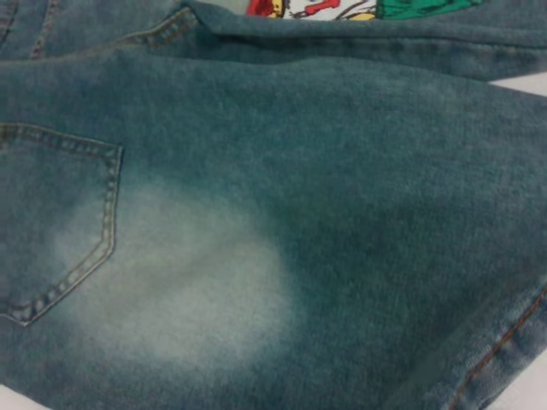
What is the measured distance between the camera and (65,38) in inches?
14.89

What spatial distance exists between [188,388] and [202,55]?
193mm

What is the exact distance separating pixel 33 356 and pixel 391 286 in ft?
0.662

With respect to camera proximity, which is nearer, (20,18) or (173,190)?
(173,190)

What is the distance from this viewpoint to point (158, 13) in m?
0.352

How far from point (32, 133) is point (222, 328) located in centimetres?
19.2

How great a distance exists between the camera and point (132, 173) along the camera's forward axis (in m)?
0.306

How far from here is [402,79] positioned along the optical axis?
10.19 inches

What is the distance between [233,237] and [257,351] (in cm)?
5.9

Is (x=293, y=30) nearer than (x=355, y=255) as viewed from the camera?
No

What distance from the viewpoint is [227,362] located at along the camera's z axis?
0.248 meters

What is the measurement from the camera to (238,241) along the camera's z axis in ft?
0.878

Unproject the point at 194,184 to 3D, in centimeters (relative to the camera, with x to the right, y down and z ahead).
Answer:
(-4.7, -1.2, 28.9)

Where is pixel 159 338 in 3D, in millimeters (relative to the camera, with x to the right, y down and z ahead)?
(-61, 68, 265)

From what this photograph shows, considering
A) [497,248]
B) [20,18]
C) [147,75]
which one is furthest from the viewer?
[20,18]

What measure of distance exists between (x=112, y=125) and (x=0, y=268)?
0.111 metres

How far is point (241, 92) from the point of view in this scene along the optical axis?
28.9 centimetres

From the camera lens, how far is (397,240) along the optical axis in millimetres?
237

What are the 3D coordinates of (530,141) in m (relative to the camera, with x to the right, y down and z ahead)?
(0.111, -0.029, 0.232)

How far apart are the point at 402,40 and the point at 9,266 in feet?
0.857

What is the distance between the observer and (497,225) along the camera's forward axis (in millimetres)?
223

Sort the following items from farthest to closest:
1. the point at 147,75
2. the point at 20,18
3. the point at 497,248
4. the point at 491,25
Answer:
the point at 20,18
the point at 147,75
the point at 491,25
the point at 497,248
